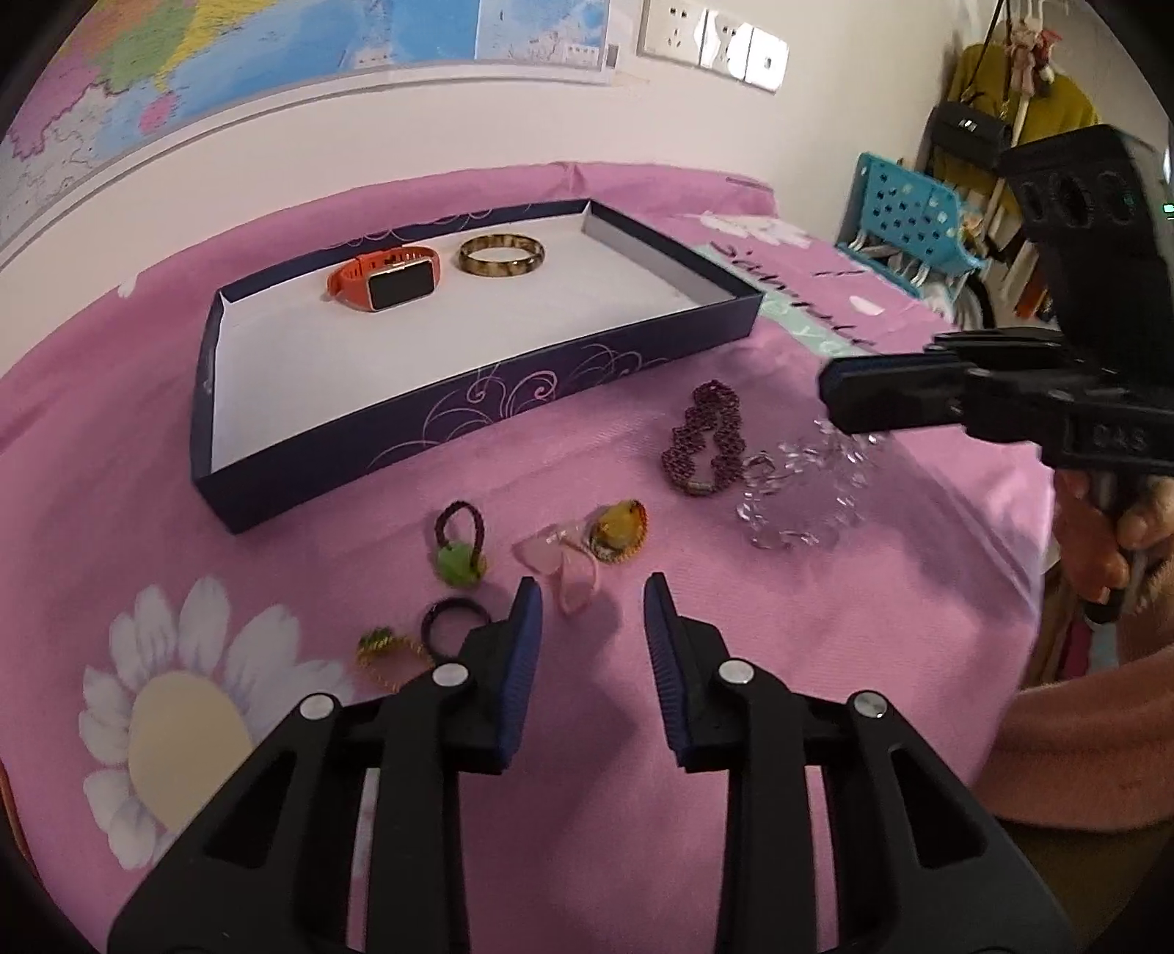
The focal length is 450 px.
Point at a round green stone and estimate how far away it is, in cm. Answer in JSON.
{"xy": [454, 558], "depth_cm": 13.7}
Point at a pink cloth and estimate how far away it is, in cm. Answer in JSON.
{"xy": [593, 846], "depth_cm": 9.0}
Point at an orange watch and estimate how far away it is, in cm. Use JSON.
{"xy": [381, 279], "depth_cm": 22.2}
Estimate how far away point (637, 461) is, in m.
0.182
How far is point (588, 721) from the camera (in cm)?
11.5
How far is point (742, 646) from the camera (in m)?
0.135
